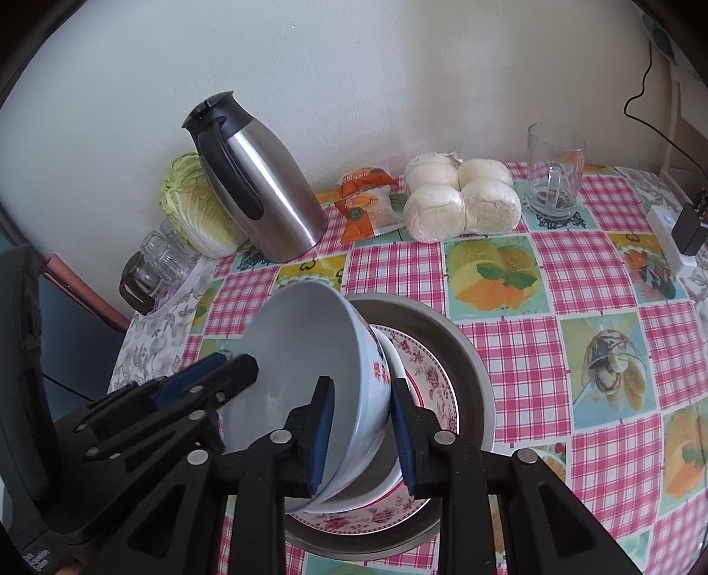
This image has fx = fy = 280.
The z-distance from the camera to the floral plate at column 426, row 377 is 0.208 m.
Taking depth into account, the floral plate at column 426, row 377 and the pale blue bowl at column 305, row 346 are 0.113 m apart.
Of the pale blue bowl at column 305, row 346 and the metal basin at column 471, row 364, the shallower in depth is the pale blue bowl.
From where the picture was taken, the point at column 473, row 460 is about 0.060 m away.
